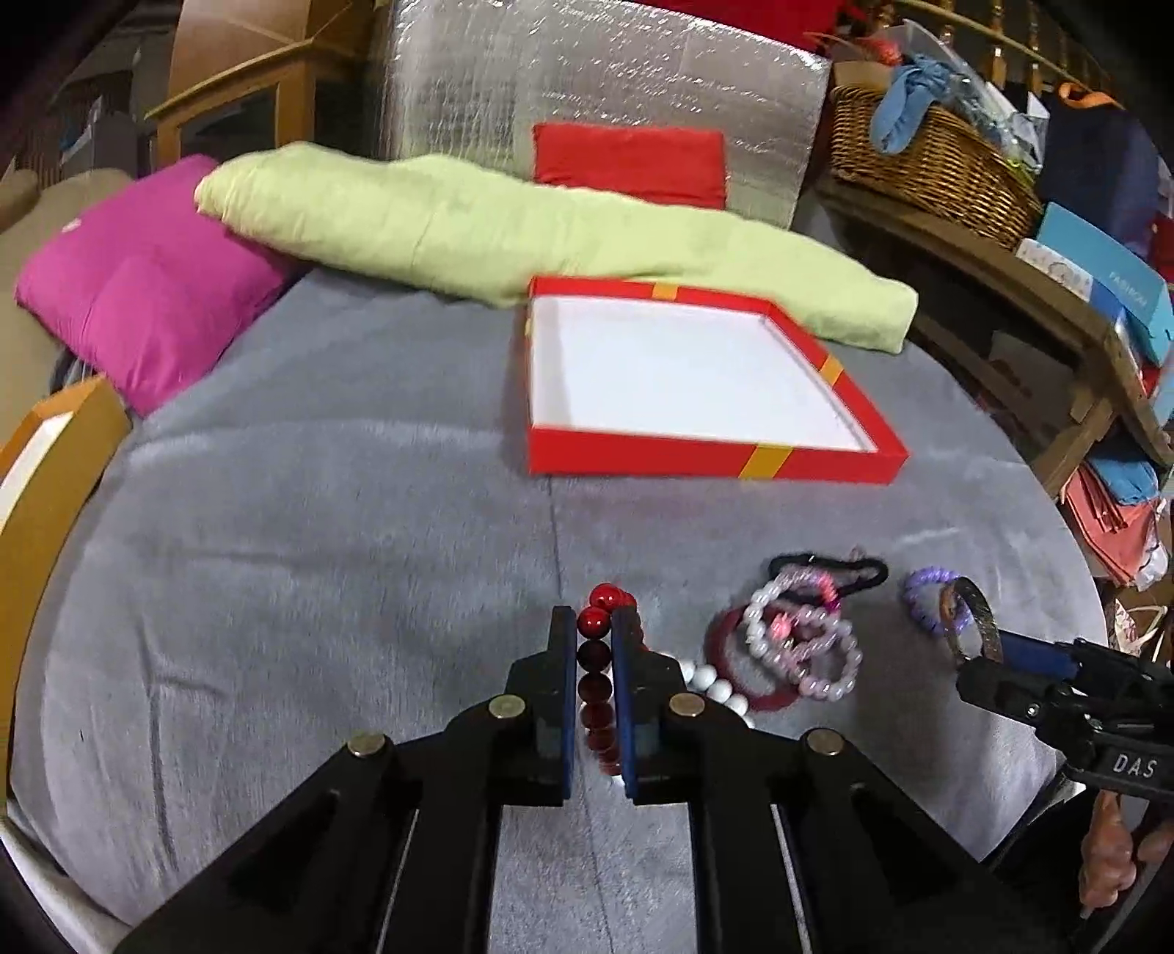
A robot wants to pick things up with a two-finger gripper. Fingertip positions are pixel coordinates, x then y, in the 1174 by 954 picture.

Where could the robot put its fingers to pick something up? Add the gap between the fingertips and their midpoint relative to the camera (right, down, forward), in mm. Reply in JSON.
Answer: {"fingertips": [[727, 600], [867, 658]], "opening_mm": 80, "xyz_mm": [101, 60, 188]}

